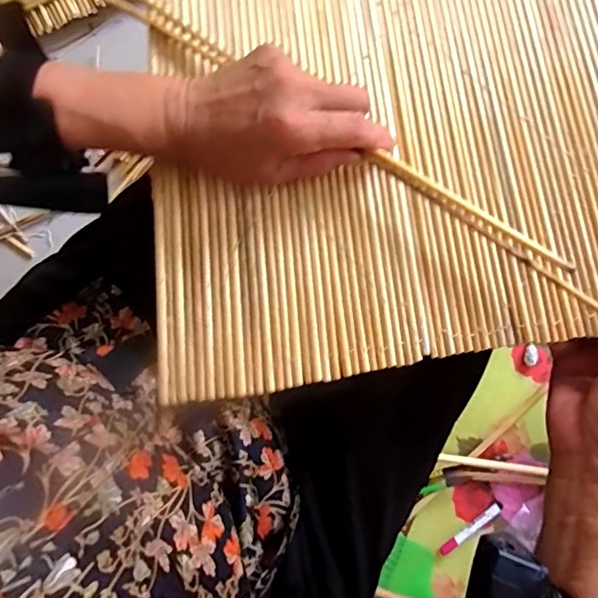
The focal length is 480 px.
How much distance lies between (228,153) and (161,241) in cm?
8.4

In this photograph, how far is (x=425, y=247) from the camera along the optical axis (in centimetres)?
31.1

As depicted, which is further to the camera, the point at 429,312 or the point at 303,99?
the point at 429,312

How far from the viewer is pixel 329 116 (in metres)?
0.281

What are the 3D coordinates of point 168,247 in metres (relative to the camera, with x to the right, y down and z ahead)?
(-0.087, -0.039, 0.344)

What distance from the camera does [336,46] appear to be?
337 millimetres

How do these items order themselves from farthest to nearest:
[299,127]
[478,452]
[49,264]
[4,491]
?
[478,452], [49,264], [299,127], [4,491]

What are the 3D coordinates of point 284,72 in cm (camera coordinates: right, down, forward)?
(-0.9, -14.0, 27.6)

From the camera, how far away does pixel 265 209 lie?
13.17 inches

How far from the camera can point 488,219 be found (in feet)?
0.973

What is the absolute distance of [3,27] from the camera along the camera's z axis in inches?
11.23

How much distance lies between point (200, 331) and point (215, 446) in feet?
0.241

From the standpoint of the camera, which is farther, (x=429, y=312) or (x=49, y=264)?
(x=49, y=264)

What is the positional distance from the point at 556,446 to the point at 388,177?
20.2 cm

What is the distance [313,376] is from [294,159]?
5.48 inches

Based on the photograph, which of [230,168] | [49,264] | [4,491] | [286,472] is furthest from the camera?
[49,264]

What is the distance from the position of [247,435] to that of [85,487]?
0.122m

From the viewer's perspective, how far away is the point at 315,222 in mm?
329

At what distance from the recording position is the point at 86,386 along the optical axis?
282 millimetres

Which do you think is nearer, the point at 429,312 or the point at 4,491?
the point at 4,491

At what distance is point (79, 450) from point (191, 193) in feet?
0.568

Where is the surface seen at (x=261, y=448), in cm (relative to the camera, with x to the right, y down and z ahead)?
(-2.1, 9.4, 35.2)

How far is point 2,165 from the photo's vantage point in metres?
0.835
